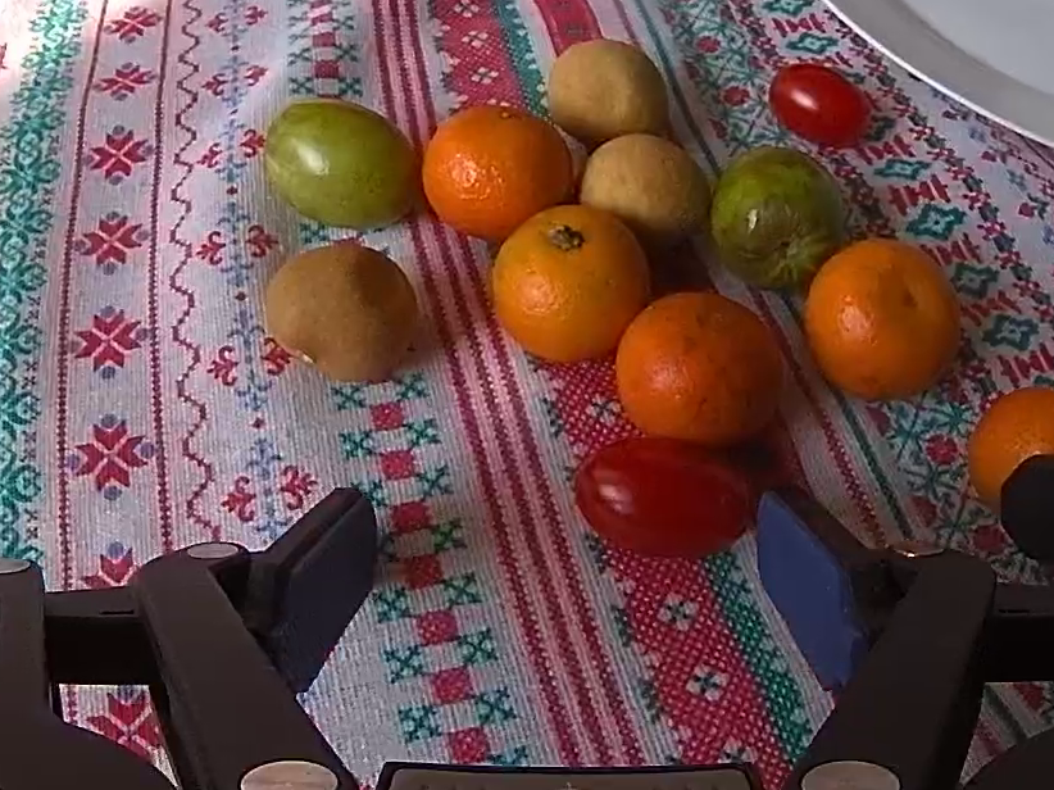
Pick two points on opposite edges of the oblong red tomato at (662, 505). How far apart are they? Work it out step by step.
True span ≈ 2.1 cm
Edges: (653, 554), (675, 439)
Apparent span = sqrt((675 - 653)^2 + (554 - 439)^2) = 117 px
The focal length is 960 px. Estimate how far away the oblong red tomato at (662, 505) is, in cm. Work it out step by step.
Depth = focal length * true span / apparent span = 960 * 2.1 / 117 = 17.2 cm
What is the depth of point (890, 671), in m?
0.075
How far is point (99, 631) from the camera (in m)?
0.084
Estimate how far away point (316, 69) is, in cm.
23.8
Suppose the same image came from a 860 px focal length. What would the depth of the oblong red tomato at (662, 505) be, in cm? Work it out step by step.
Depth = focal length * true span / apparent span = 860 * 2.1 / 117 = 15.4 cm
